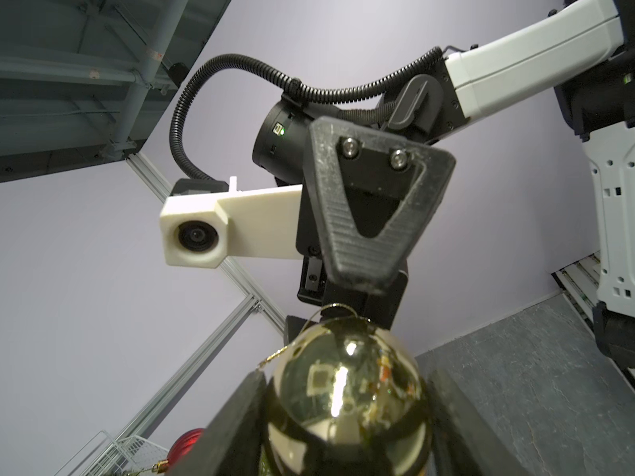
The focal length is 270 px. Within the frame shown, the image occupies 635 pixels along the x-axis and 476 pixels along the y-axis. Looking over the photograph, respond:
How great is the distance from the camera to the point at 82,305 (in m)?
0.613

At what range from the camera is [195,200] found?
150 millimetres

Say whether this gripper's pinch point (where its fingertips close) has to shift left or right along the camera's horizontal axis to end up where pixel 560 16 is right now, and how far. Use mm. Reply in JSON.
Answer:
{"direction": "right", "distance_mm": 196}

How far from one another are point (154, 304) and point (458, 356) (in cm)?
74.4

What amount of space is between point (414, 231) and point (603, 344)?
0.368 meters

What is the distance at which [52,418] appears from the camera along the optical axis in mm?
508

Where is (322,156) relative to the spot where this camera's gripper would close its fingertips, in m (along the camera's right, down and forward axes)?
(-0.007, -0.077, 0.004)

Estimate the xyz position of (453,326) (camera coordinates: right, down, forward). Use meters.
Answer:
(0.358, 0.216, 0.673)

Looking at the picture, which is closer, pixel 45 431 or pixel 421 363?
pixel 45 431

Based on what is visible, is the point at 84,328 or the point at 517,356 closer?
the point at 517,356

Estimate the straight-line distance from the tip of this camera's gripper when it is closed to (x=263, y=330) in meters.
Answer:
0.841

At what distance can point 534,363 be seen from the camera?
0.453m

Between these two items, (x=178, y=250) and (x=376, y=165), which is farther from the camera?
(x=178, y=250)

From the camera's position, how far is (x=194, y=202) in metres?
0.149

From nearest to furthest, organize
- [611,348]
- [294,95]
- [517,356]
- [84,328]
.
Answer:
[294,95] < [611,348] < [517,356] < [84,328]

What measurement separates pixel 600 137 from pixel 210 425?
0.389 meters

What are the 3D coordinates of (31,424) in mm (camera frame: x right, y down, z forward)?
(-466, 288, 490)

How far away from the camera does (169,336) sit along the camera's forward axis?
2.284 ft

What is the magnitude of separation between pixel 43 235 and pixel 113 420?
0.395 meters

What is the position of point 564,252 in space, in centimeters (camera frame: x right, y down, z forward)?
(54.9, 3.1, 54.3)

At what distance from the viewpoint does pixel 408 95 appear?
18.4cm

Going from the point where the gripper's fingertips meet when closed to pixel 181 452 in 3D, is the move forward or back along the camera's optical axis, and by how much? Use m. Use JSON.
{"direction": "forward", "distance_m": 0.225}

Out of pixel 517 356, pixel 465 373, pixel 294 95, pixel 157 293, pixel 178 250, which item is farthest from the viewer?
pixel 157 293

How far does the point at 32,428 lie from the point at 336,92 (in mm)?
687

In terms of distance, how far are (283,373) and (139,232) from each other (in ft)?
2.738

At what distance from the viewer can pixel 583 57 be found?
0.200 metres

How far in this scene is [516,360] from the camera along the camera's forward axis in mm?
482
